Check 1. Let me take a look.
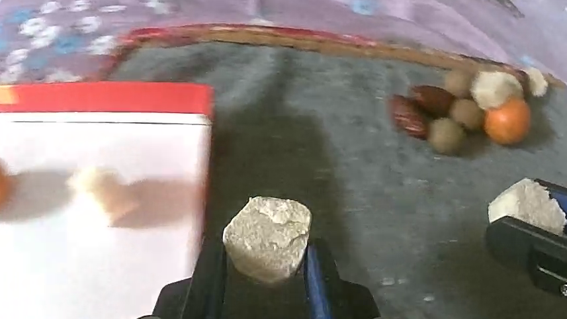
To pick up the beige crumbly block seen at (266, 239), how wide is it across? I'd estimate 2.4cm.
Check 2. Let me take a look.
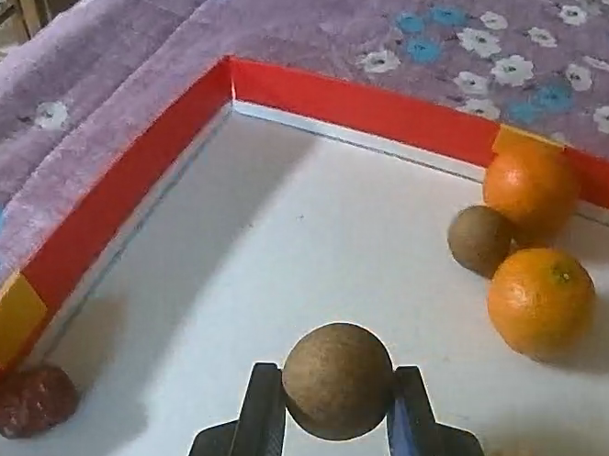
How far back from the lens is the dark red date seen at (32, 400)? Roughly 13.5cm from the viewpoint.
